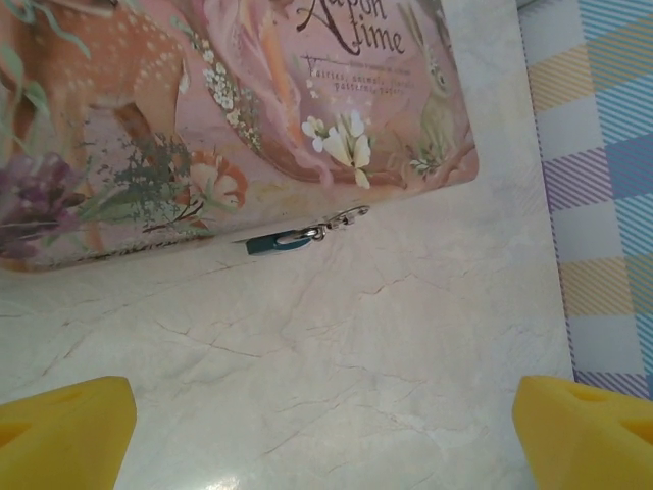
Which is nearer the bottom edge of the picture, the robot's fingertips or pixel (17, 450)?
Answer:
pixel (17, 450)
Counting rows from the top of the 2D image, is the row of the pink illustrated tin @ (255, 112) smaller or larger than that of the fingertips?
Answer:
smaller
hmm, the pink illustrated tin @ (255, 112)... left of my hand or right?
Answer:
left
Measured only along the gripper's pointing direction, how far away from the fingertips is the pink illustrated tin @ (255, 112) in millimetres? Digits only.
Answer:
64
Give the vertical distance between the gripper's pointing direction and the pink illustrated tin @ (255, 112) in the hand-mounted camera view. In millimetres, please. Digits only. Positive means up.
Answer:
55
